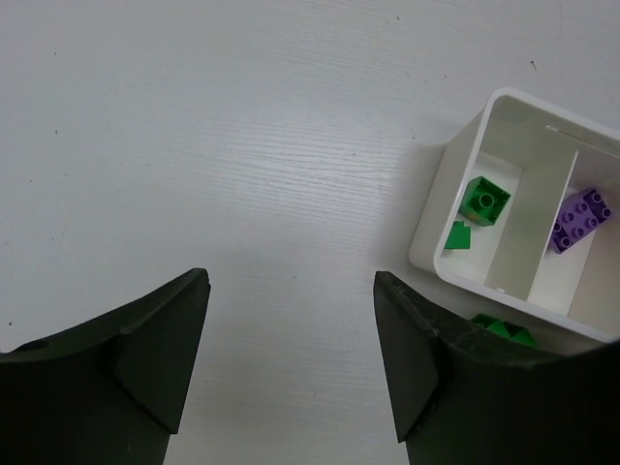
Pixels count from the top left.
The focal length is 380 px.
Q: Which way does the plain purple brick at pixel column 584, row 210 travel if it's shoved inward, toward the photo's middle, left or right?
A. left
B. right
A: A.
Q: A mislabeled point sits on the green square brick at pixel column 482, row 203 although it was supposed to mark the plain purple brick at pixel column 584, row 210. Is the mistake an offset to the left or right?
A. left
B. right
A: A.
